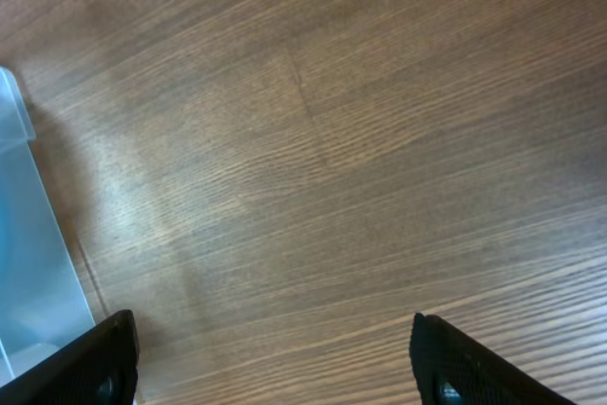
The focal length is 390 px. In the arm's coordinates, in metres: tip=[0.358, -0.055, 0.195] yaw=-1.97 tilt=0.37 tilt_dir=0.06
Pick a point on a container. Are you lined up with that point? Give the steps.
Container: at (1, 301)
Spot straight below the gripper: (332, 206)
Error right in the picture: about -0.206 m
Error up in the picture: about -0.055 m
Picture right, in the arm's axes = (cos(yaw), sin(yaw)) = (cos(-1.97), sin(-1.97)) = (-0.389, -0.921)
Picture up, in the arm's axes = (-sin(yaw), cos(yaw)) = (0.921, -0.389)
Move = error right * picture right + error up * picture up = -0.206 * (-0.389, -0.921) + (-0.055) * (0.921, -0.389) = (0.029, 0.211) m
Target = tip + move = (0.358, -0.055) + (0.029, 0.211) = (0.387, 0.156) m
Length of the move = sqrt(0.029^2 + 0.211^2) = 0.213 m
Lined up (within 0.02 m)? 0.213 >= 0.02, so no
